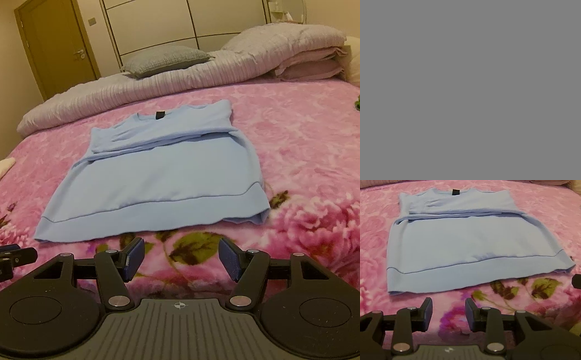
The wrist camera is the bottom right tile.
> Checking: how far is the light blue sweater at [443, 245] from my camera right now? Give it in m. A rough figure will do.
around 0.36 metres
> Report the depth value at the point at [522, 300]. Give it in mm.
around 279 millimetres
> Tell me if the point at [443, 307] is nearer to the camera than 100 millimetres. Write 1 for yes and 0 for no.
0
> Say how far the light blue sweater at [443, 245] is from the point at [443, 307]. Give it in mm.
around 156 millimetres
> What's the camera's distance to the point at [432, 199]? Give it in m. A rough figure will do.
around 0.53 metres
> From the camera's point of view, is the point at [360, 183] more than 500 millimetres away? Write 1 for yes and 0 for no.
1
